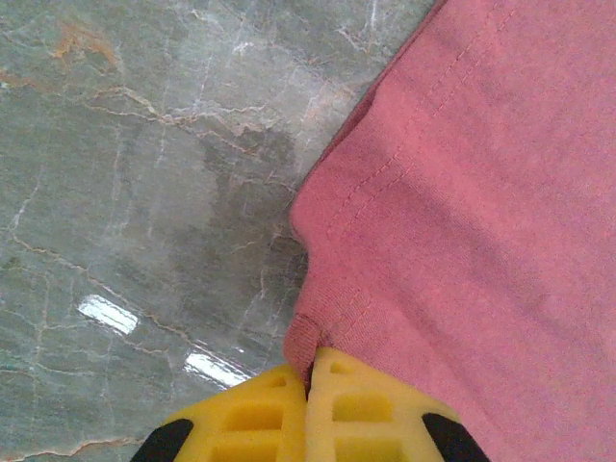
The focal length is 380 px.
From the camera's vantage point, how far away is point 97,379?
129mm

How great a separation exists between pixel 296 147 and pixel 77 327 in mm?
94

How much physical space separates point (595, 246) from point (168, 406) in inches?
6.70

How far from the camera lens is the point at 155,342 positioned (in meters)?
0.129

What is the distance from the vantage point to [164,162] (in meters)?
0.119

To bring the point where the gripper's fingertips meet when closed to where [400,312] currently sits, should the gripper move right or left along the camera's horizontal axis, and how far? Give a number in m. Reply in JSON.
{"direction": "right", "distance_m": 0.034}

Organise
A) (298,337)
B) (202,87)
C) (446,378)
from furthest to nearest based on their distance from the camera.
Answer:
(446,378)
(202,87)
(298,337)

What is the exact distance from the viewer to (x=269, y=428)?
72 mm

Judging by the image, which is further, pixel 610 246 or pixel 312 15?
pixel 610 246

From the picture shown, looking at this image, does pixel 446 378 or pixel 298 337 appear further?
pixel 446 378

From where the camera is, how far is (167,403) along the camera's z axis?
0.134m

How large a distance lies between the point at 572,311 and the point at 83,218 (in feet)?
0.595

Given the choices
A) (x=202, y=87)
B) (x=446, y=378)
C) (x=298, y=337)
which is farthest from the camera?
(x=446, y=378)

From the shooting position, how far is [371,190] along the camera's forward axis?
126 millimetres

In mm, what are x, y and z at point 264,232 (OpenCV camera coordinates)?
(-13, 0, 127)

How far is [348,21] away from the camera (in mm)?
119

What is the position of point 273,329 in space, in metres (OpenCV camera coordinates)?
(-0.010, 0.035, 0.134)

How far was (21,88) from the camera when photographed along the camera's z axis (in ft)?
0.361

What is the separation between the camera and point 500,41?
0.406 ft

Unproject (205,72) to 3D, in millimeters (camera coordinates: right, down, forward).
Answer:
(-30, -49, 116)

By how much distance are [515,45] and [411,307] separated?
95mm

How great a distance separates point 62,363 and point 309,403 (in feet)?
0.334

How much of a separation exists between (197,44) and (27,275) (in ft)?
0.297

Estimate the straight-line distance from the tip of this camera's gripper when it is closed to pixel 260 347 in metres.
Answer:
0.045

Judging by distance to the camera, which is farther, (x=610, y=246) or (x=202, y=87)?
(x=610, y=246)

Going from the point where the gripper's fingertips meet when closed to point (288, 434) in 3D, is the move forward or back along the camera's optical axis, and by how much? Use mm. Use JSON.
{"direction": "back", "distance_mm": 34}

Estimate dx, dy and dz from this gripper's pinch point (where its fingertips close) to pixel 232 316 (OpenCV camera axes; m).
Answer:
(-0.026, -0.005, 0.038)
